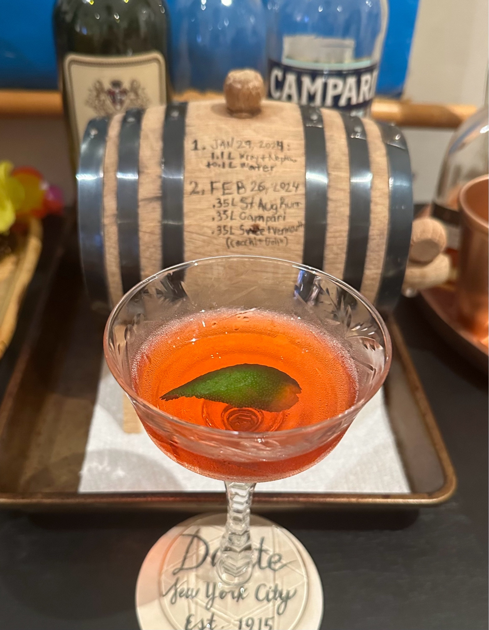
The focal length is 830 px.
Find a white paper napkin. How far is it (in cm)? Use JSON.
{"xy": [158, 472], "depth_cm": 48.1}
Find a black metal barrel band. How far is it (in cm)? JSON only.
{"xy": [93, 208], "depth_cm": 48.0}
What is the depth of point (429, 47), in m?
0.671
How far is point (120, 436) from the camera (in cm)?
50.1
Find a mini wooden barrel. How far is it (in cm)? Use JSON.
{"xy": [243, 194], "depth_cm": 47.6}
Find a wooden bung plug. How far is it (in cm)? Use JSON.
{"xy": [243, 92], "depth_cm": 47.7}
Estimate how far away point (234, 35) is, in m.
0.596
